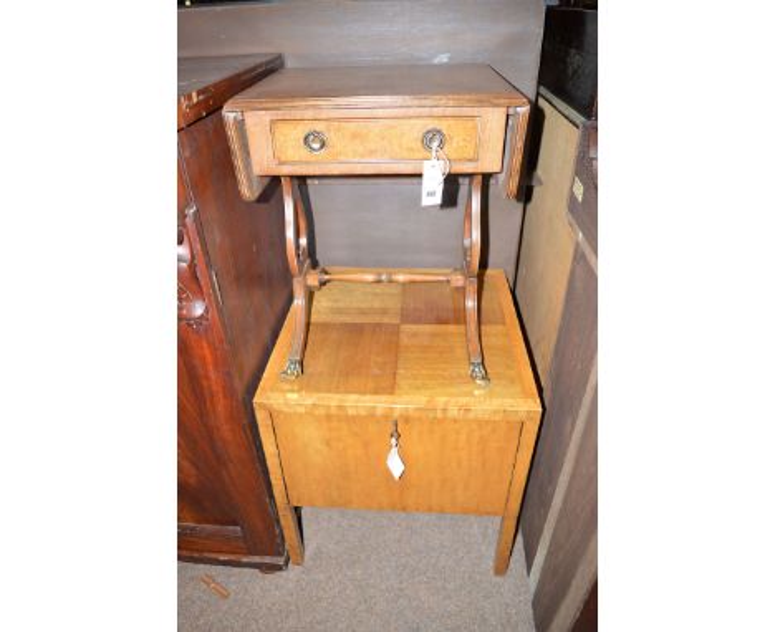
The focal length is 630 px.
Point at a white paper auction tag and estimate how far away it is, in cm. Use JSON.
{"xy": [433, 182], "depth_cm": 101.9}
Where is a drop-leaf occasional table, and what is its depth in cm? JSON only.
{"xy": [376, 148], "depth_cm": 101.4}
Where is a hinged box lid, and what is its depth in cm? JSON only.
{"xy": [404, 353], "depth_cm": 125.9}
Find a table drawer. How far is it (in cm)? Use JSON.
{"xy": [371, 141], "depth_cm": 100.8}
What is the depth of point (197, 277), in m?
1.017
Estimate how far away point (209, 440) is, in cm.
121.7
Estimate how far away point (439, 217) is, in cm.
155.1
